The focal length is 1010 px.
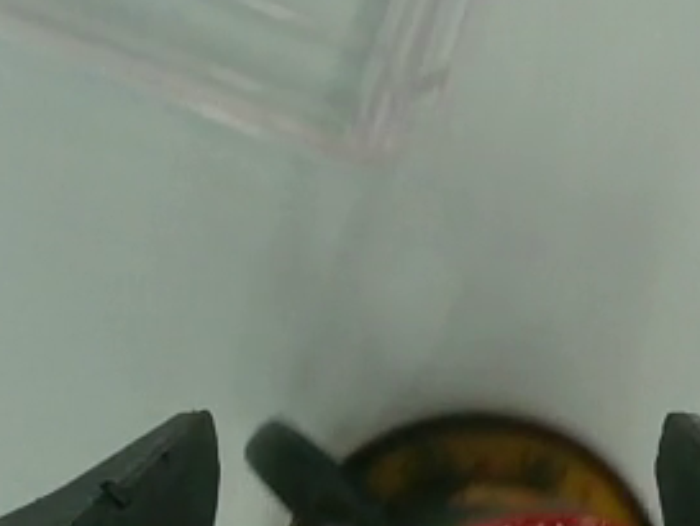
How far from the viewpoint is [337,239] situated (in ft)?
1.25

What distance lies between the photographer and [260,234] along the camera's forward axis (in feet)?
1.24

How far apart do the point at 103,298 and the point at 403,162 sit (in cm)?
12.1

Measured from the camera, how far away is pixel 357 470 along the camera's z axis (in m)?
0.37

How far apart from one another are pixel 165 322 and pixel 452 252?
110mm

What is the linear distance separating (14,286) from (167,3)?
11.7 cm

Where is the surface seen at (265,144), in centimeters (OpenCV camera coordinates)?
(-3.1, -4.3, 38.1)

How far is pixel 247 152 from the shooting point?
1.249 feet

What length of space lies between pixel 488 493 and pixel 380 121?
0.14 meters

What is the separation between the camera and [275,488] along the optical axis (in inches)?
11.17

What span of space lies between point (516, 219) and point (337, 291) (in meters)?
0.07

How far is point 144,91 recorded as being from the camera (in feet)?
1.25

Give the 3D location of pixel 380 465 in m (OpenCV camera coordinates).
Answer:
(0.012, 0.075, 0.369)

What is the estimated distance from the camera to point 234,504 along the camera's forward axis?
37.0cm

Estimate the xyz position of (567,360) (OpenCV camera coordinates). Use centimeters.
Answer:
(8.4, 3.8, 38.1)

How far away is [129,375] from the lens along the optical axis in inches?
14.66

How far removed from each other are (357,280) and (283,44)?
93 mm

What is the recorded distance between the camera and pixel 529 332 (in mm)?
381
